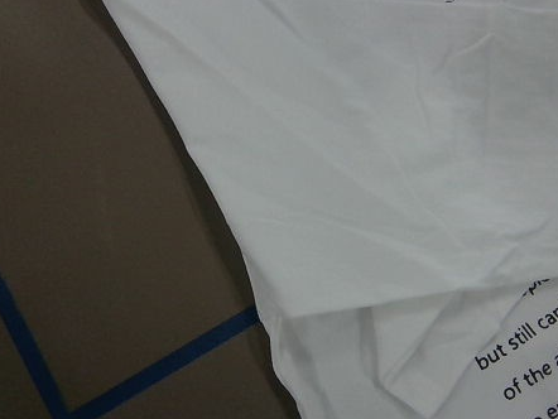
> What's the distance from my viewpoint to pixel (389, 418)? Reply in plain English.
Looks like 32.8 cm.
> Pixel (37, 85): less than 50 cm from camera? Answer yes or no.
Yes
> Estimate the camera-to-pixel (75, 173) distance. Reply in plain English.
The depth is 34.6 cm.
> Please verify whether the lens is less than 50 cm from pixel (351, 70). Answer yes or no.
Yes
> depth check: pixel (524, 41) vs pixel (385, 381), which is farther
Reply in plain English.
Pixel (524, 41) is the farther one.
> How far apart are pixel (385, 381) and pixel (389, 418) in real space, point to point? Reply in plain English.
Looks like 2.0 cm.
